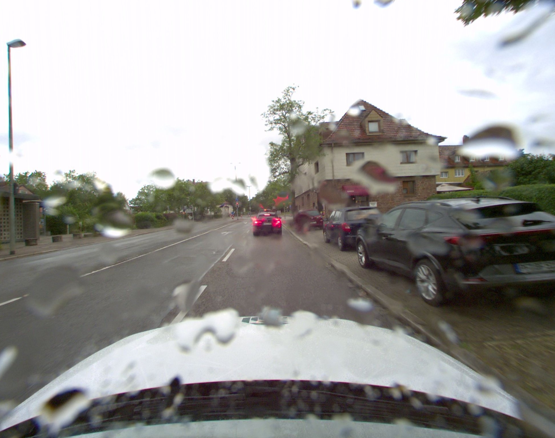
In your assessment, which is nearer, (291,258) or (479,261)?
(479,261)

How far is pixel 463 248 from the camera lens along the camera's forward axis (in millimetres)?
3697

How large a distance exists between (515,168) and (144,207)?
67.5 meters

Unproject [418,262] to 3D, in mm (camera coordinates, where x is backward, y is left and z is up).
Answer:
(-4329, -2102, -642)

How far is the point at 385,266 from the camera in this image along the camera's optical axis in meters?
6.24

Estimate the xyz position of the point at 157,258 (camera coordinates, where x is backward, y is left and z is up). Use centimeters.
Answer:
(-930, 413, -131)

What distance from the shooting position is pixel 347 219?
30.8 feet

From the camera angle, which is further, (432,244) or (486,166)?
(486,166)

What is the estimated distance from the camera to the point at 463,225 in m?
3.80

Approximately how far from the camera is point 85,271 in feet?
23.4

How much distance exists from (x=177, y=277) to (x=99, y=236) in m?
21.3

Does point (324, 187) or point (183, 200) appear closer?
point (324, 187)

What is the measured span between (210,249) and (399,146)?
19.4 m

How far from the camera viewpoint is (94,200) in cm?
6731

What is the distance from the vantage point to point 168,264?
799 centimetres

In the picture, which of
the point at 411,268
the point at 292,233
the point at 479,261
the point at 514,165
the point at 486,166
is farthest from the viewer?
the point at 486,166

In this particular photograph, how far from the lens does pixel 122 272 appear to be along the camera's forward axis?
23.0ft

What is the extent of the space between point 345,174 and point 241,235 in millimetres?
10898

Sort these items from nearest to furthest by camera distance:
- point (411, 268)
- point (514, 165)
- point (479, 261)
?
1. point (479, 261)
2. point (411, 268)
3. point (514, 165)

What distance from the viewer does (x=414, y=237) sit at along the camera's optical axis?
4404 millimetres

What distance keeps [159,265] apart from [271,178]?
20.0m

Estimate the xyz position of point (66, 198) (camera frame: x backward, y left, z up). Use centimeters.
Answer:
(-4985, 3994, 388)

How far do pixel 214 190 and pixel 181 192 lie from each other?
8.93 meters
